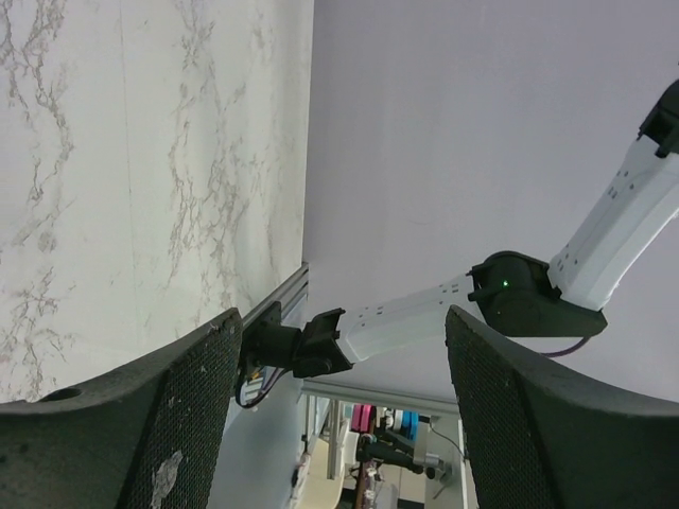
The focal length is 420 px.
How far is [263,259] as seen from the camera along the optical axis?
0.642m

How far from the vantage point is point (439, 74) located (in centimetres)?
77.1

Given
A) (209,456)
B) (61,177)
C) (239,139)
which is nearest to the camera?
(209,456)

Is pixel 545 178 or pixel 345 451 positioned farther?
pixel 345 451

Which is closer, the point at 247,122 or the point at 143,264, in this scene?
the point at 143,264

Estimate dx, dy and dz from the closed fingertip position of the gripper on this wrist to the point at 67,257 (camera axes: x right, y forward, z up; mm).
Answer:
(-183, 124, 18)

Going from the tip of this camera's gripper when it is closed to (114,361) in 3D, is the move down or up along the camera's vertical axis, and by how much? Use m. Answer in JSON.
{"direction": "down", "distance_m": 0.065}

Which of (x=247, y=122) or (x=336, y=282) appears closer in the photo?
(x=247, y=122)

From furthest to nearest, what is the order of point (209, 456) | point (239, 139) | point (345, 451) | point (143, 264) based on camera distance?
point (345, 451), point (239, 139), point (143, 264), point (209, 456)

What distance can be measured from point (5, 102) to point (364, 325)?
42.5cm

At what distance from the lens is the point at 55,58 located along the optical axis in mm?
248

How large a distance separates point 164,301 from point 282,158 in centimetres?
35.6

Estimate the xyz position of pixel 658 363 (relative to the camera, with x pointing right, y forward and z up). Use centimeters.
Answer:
(62.8, 82.5, -21.4)

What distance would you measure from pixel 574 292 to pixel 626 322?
0.487m

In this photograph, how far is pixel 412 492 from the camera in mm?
4092

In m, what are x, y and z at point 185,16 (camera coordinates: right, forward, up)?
(-0.144, 0.369, 0.216)

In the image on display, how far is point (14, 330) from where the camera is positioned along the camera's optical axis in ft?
0.791

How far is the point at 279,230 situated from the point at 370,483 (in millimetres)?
3603

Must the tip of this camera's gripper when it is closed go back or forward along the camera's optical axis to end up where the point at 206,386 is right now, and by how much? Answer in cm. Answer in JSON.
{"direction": "back", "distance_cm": 4.3}

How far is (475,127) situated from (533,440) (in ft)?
2.588

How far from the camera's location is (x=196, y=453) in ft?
0.327

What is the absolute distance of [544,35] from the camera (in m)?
0.724

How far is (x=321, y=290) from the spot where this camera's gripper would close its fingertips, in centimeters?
77.8

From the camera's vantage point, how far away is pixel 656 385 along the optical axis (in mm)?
838

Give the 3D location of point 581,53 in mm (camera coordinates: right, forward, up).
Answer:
(413, 718, 355)

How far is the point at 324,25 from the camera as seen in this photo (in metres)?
0.781

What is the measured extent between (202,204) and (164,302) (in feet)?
0.364
